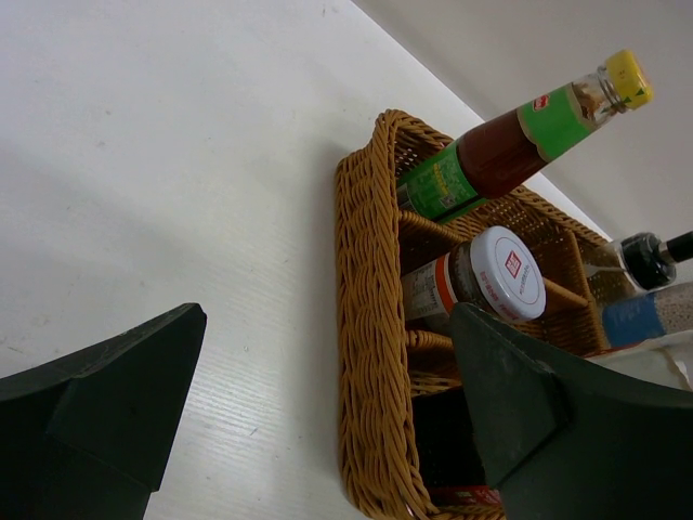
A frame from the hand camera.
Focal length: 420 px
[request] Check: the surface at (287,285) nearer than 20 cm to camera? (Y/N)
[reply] N
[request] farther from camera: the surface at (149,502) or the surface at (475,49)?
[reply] The surface at (475,49)
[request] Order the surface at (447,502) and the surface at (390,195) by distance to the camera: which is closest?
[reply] The surface at (447,502)
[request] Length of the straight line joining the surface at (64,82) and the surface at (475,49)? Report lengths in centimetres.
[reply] Around 48.2 cm
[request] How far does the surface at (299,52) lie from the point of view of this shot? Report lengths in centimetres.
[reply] Around 38.7 cm
